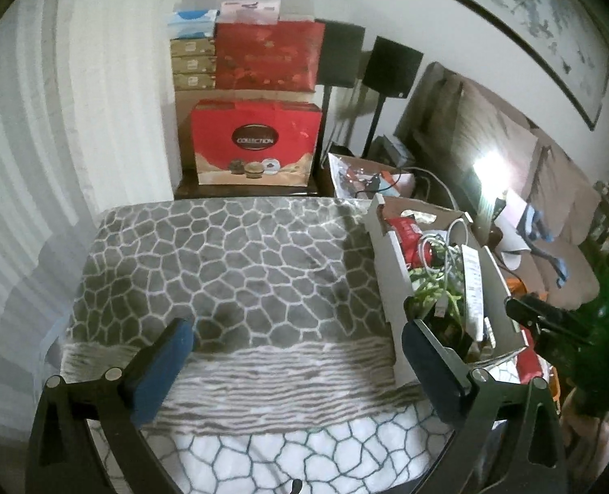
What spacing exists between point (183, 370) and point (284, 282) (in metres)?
0.152

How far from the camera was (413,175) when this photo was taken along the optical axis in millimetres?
817

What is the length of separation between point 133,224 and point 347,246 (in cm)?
31.9

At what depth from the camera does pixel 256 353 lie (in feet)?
0.752

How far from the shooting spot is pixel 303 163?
675 millimetres

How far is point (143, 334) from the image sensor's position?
8.50 inches

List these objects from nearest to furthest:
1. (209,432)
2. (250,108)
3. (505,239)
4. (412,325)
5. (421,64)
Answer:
(412,325) → (209,432) → (250,108) → (505,239) → (421,64)

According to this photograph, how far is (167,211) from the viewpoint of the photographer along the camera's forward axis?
0.336m

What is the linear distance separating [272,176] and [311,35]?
0.417 m

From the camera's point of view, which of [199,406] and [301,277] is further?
[301,277]

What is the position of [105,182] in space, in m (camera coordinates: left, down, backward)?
(0.330, -0.110, -0.309)

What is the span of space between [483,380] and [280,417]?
19.1cm

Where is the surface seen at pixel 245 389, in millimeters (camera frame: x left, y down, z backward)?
(55, 134, -202)

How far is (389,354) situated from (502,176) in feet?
3.288

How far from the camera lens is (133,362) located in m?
0.064

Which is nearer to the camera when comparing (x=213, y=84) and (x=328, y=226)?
(x=328, y=226)

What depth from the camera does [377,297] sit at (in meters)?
0.297

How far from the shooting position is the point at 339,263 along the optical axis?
32.5cm

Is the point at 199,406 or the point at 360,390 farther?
the point at 360,390

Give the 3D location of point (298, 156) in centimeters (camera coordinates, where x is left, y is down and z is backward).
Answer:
(1.4, -24.7, -65.3)

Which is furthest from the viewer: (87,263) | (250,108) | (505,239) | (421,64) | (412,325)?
(421,64)

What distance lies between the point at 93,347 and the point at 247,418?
18.9 cm

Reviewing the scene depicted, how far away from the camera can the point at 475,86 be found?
0.683 m
